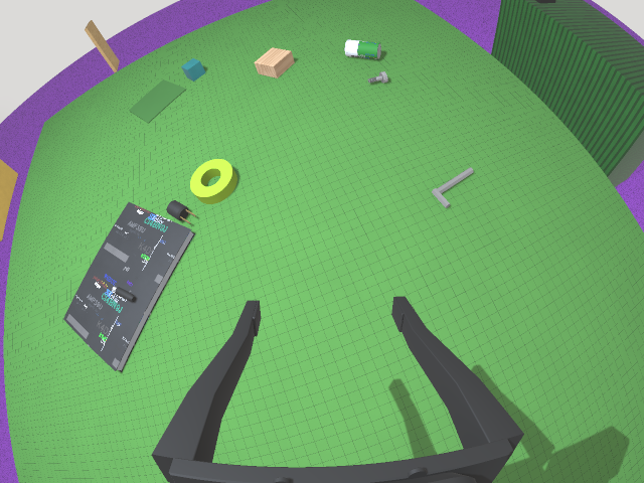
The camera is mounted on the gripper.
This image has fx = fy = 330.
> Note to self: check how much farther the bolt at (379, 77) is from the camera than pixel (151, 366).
138 millimetres.
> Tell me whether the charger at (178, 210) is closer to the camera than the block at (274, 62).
Yes.
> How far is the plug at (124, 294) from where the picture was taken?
371 millimetres.
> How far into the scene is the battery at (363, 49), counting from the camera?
510 millimetres.
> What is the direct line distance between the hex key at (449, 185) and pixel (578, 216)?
196 millimetres.
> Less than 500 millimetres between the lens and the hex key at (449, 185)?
Yes.
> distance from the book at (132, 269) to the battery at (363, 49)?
524 millimetres.
